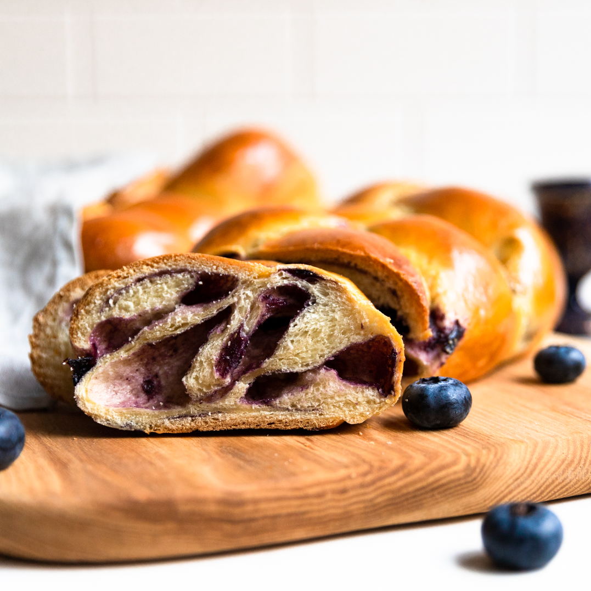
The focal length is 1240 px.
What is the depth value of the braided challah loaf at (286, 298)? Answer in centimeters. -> Relative to the camera, the braided challah loaf at (286, 298) sits at a depth of 30.7 cm.
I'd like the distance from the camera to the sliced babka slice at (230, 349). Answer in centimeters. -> Along the camera's viewing axis, the sliced babka slice at (230, 349) is 30.5 cm out.
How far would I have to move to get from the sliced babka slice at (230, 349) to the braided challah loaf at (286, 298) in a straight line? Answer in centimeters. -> The braided challah loaf at (286, 298) lies at a distance from the sliced babka slice at (230, 349) of about 1.9 cm.
